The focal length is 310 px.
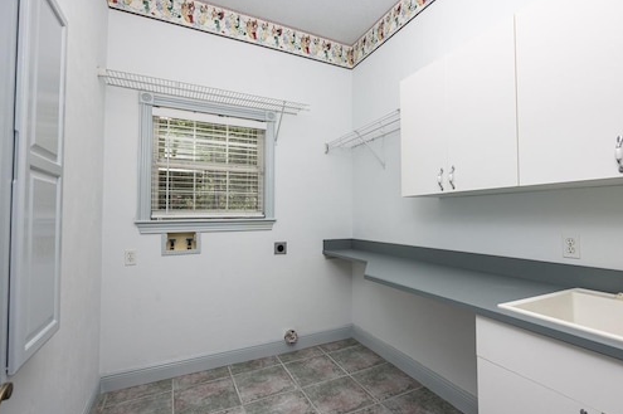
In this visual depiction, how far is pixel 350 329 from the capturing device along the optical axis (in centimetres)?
309

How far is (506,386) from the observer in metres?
1.11

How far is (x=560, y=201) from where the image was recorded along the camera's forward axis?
1.43m

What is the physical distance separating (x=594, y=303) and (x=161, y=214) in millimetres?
2674

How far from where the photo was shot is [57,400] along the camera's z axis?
4.74 feet

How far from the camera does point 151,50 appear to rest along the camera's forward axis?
2447mm

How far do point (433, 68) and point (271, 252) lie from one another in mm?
1919

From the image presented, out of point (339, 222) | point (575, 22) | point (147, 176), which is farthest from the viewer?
point (339, 222)

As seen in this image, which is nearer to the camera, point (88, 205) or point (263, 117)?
point (88, 205)

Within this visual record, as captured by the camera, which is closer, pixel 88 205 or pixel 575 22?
pixel 575 22

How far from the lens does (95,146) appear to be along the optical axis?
79.0 inches

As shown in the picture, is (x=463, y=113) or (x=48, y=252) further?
(x=463, y=113)

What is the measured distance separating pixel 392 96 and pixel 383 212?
1.00 meters

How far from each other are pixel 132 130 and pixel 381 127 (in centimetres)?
191

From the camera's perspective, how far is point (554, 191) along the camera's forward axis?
1.46 metres

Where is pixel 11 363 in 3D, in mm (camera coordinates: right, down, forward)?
(-797, 419, 894)

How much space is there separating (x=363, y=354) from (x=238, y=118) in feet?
7.65

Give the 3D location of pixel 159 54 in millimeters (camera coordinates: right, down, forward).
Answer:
(-1161, -1177, 2467)

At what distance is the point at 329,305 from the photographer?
9.90 ft

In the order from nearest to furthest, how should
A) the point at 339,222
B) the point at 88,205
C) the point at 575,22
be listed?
the point at 575,22, the point at 88,205, the point at 339,222

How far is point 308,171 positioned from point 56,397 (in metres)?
2.21

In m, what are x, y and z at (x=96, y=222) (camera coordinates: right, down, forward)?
(-1.37, 0.10, 2.09)

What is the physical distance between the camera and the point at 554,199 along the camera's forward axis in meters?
1.46
